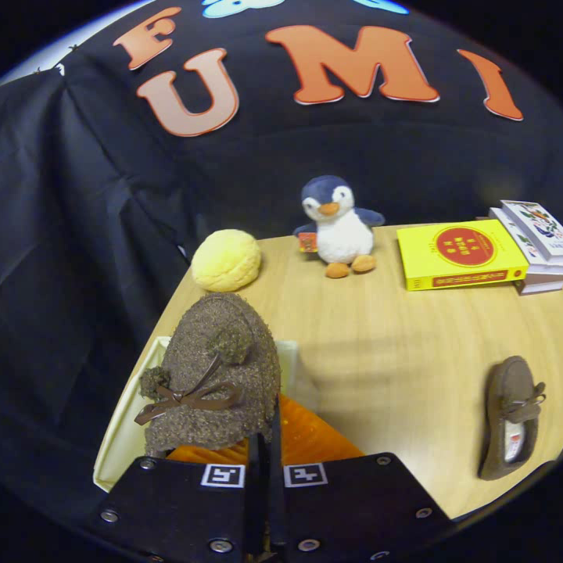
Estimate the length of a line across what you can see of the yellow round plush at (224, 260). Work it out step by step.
True span ≈ 15.3 cm
Edge pixels: (192, 260), (261, 260)
Span in pixels = 261 − 192 = 69 px
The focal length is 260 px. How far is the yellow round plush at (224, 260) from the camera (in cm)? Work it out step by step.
Depth = focal length × true span ÷ span in pixels = 260 × 15.3 ÷ 69 = 57.7 cm
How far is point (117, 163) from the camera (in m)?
0.71
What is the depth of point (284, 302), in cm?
52.5
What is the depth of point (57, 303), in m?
0.63
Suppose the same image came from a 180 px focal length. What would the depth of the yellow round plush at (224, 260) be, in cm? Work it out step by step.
Depth = focal length × true span ÷ span in pixels = 180 × 15.3 ÷ 69 = 39.9 cm
